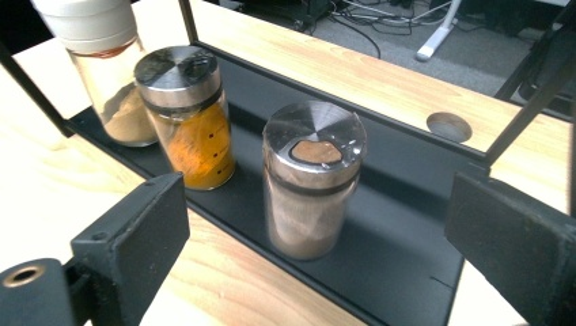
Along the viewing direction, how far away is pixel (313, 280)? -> roughly 20.9 cm
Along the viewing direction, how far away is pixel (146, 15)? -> roughly 48.8 cm
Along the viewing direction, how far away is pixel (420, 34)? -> roughly 181.1 cm
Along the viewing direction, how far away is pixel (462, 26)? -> roughly 190.4 cm
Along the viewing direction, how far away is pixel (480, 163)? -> roughly 28.0 cm
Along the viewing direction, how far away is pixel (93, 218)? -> roughly 24.3 cm
